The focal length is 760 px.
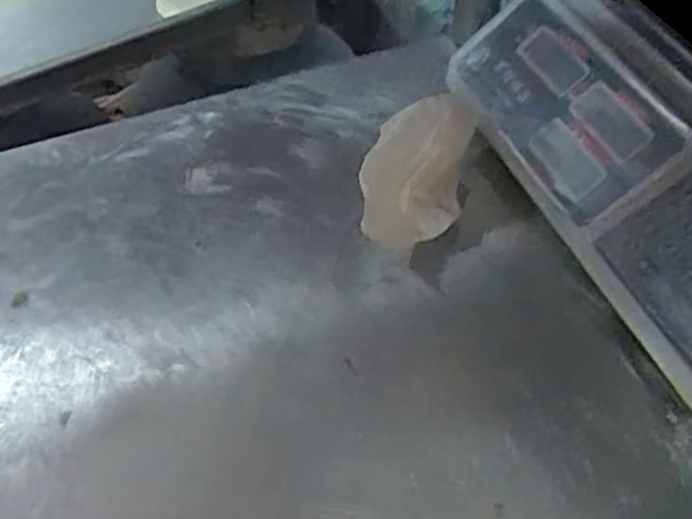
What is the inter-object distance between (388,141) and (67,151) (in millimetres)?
252

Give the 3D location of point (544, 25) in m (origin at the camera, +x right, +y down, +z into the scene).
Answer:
(0.139, -0.164, 0.530)

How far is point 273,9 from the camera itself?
0.804 m

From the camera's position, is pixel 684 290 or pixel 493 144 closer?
pixel 684 290

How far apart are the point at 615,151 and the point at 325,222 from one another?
0.192 m

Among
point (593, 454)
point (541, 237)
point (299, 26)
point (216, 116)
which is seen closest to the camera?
point (593, 454)

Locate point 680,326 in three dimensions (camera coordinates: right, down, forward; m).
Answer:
(0.185, 0.037, 0.418)

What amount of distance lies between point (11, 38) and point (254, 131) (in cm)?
32.4

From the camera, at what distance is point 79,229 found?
527mm

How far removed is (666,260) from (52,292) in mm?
382

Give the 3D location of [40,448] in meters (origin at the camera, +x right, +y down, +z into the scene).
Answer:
(-0.172, 0.107, 0.426)

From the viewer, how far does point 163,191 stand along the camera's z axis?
54.6 cm

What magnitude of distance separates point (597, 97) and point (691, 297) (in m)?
0.147

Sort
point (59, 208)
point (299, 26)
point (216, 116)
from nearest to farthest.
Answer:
point (59, 208), point (216, 116), point (299, 26)

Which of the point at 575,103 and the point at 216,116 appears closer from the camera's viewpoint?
the point at 575,103

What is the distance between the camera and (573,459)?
1.318ft

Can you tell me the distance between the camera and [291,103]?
0.600 m

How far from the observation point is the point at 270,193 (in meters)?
0.540

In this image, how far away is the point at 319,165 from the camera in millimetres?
555

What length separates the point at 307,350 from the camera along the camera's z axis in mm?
457

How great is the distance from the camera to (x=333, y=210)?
51.9 cm

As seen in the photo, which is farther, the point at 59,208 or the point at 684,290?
the point at 59,208

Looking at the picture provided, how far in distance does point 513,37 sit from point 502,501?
324 mm
